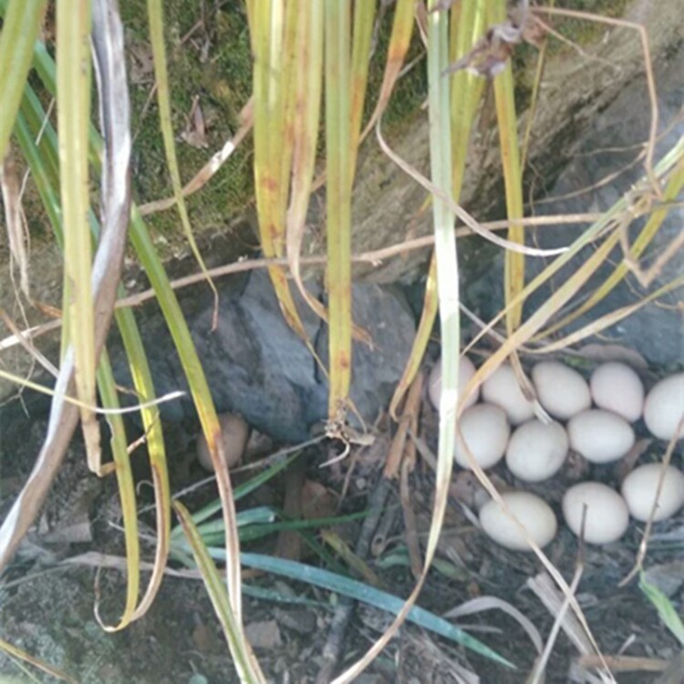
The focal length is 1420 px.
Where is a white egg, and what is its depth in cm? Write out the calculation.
Pixel: (524, 515)
Opposite edges: (480, 518), (557, 524)
Span in the image = √((557 − 480)² + (524 − 518)²) = 77 px
True span ≈ 5.7 cm
Distance = focal length × true span / span in the image = 1420 × 5.7 / 77 = 105.1 cm
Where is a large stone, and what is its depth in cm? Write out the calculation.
Pixel: (279, 356)
Opposite edges: (115, 361), (408, 350)
Span in the image = √((408 − 115)² + (361 − 350)²) = 293 px
True span ≈ 22.4 cm
Distance = focal length × true span / span in the image = 1420 × 22.4 / 293 = 108.6 cm
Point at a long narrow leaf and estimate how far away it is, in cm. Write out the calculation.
Pixel: (367, 598)
Opposite edges: (243, 553), (512, 666)
Span in the image = √((512 − 243)² + (666 − 553)²) = 292 px
True span ≈ 19.7 cm
Distance = focal length × true span / span in the image = 1420 × 19.7 / 292 = 95.8 cm
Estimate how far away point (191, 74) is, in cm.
82.4
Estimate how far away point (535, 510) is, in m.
1.046
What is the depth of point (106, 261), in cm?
67.4
